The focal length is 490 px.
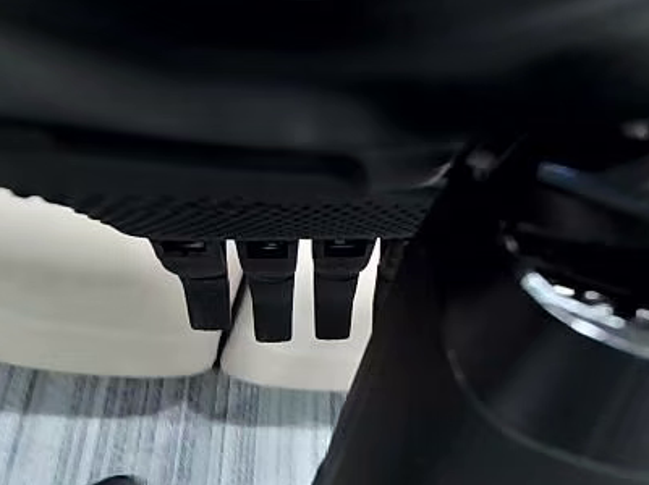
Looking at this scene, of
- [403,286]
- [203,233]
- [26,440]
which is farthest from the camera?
[26,440]

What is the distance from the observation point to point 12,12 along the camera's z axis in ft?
0.170

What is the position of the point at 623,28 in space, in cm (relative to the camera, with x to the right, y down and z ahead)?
(2.9, -2.1, 5.1)

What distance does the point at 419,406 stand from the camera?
6.8 centimetres

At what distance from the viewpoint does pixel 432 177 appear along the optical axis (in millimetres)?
69

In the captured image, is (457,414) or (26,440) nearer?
(457,414)

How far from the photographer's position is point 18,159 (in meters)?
0.067

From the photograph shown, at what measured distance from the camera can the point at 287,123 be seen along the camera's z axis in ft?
0.206

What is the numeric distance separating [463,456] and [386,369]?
1.7 cm

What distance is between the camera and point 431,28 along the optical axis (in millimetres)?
52

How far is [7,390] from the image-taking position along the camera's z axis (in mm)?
624

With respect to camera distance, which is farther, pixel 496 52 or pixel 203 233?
pixel 203 233

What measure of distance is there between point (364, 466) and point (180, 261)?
77mm

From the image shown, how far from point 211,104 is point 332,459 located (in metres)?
0.068

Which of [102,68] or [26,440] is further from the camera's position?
[26,440]

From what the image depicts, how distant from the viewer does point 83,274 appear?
38.3 cm

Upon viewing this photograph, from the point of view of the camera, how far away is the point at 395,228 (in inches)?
3.43

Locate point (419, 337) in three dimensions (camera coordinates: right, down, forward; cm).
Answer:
(1.4, 1.3, 6.9)

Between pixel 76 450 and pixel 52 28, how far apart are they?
687 millimetres

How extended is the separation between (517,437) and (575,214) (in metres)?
0.028

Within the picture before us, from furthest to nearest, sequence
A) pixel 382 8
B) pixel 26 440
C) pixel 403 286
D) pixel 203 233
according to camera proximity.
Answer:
1. pixel 26 440
2. pixel 203 233
3. pixel 403 286
4. pixel 382 8

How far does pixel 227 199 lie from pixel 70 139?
0.022m

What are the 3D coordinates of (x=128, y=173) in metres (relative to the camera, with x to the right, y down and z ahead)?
(-0.027, -0.009, 0.069)
